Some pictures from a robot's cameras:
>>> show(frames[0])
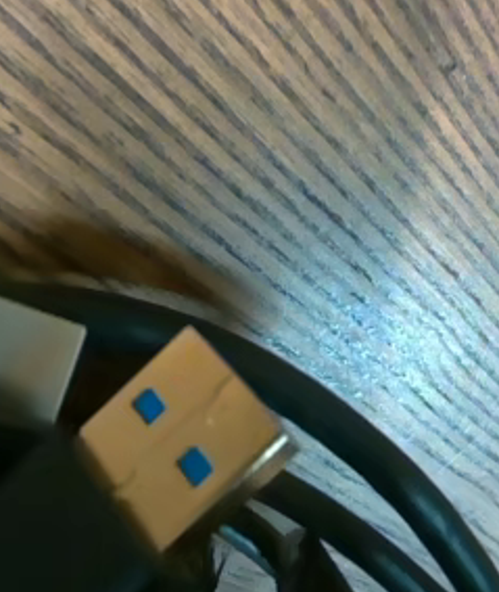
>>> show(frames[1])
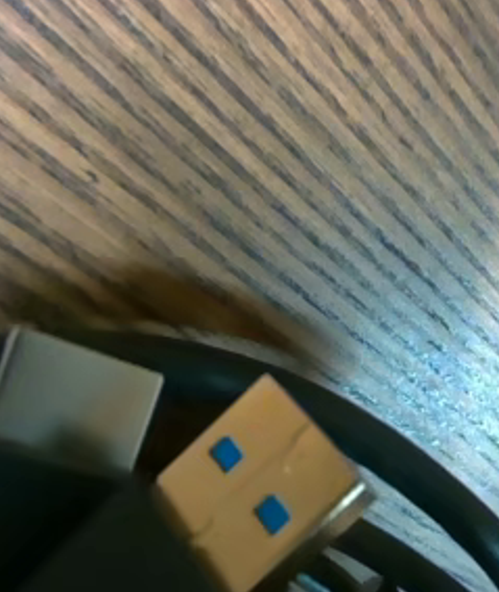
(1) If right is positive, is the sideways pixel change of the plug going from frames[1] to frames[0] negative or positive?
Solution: negative
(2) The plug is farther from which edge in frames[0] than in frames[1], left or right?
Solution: right
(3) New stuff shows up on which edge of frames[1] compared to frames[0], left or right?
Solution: left
